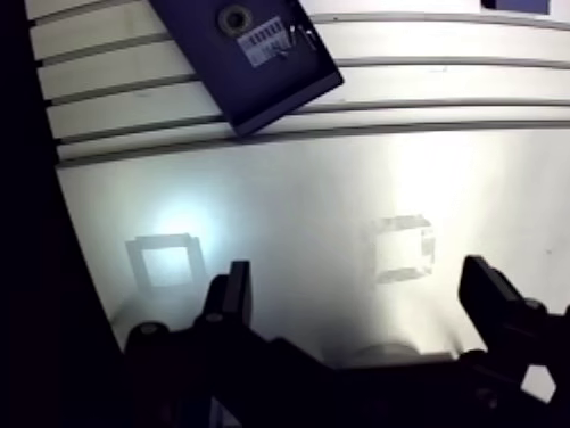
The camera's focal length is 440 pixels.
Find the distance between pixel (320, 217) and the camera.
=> 52.0 centimetres, roughly.
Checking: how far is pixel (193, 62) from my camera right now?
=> It's 43.0 centimetres away.
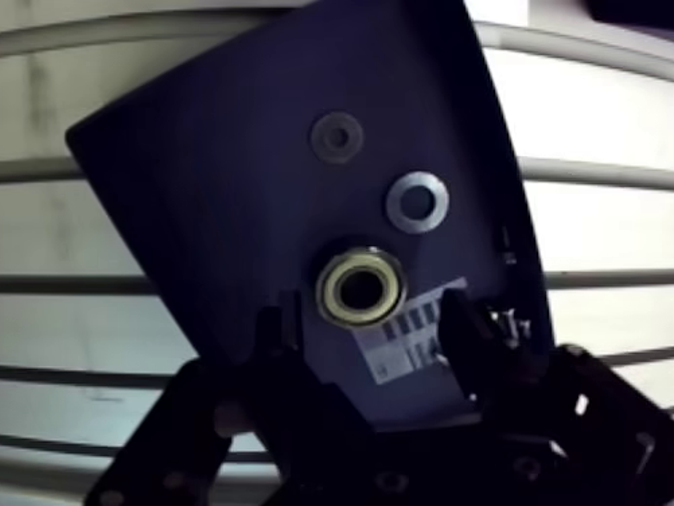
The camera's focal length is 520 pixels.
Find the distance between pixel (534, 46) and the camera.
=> 17.8 centimetres, roughly.
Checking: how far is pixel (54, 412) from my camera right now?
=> It's 21.9 centimetres away.
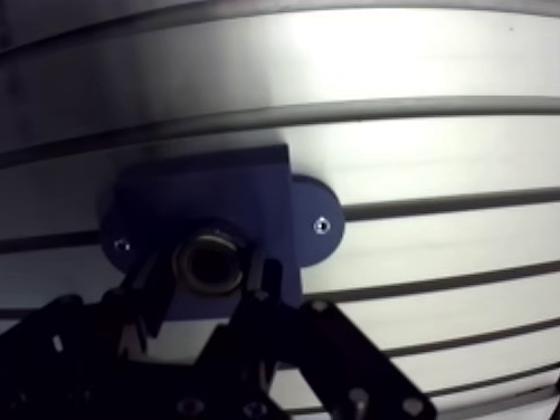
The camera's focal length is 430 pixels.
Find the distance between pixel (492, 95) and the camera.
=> 17.7 centimetres, roughly.
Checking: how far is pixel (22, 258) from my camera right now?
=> It's 21.4 centimetres away.
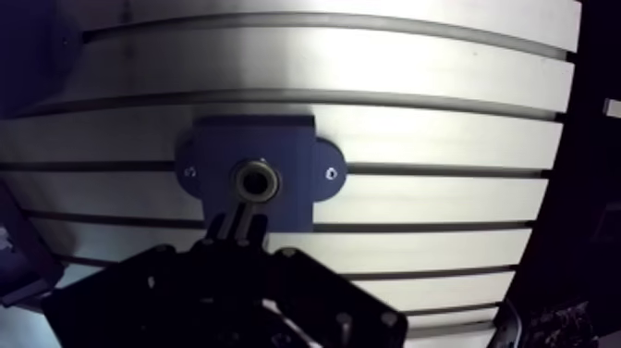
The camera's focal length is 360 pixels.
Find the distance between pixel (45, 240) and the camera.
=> 27.8 centimetres, roughly.
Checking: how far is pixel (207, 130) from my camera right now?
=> It's 20.8 centimetres away.
